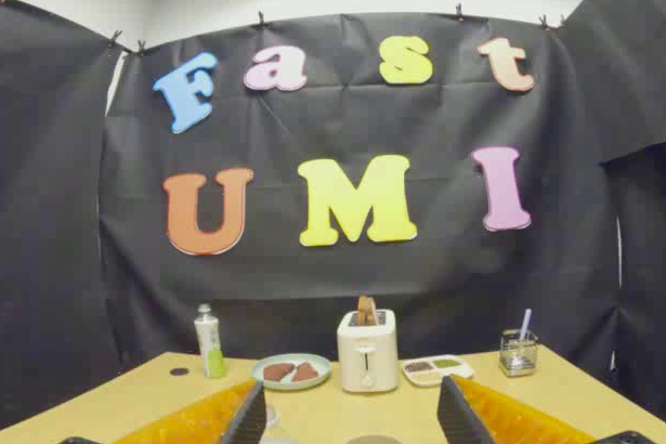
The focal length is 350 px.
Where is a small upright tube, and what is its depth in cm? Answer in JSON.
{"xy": [209, 342], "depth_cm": 76.8}
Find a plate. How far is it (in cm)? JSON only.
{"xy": [290, 373], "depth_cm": 77.2}
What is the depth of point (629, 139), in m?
0.75
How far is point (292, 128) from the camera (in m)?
1.05
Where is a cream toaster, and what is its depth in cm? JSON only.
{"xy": [367, 352], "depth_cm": 66.1}
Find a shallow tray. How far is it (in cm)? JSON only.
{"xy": [436, 370], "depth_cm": 73.8}
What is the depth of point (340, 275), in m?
0.99
